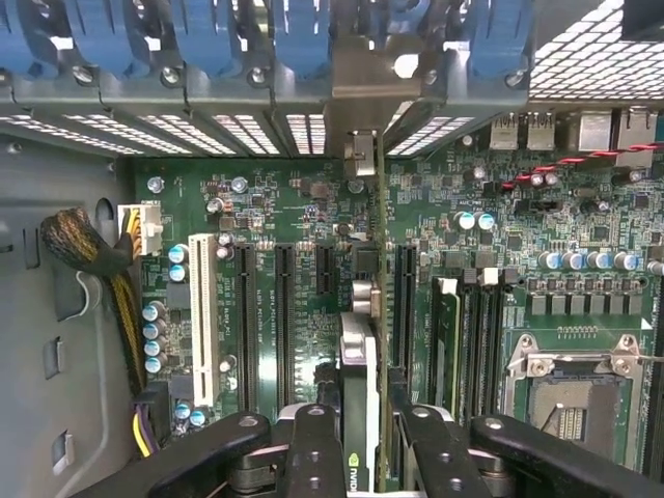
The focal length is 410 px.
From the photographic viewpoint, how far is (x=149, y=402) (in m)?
0.197

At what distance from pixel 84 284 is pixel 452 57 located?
15.5 cm

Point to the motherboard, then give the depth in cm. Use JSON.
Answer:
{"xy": [300, 208], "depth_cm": 20.8}

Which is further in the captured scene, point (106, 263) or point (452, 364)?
point (452, 364)

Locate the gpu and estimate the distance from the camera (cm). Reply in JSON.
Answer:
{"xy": [361, 362], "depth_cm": 13.1}

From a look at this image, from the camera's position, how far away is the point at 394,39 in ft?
0.303

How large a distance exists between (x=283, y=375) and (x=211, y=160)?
0.383 feet

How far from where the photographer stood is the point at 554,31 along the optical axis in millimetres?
104

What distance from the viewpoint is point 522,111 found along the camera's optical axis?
18.5 cm

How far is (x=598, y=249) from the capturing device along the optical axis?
214 mm

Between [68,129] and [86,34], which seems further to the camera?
[68,129]

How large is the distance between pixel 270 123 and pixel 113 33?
4.8cm

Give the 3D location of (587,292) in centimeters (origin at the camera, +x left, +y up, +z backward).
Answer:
(-13.6, -2.0, -21.5)

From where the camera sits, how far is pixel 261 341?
214mm

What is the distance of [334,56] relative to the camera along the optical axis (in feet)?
0.304

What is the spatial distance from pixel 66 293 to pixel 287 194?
0.346 feet

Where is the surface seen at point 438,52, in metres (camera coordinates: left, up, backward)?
(-0.025, 0.048, -0.096)

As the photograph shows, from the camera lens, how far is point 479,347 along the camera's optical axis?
216 mm

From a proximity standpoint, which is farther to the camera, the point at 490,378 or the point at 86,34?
the point at 490,378
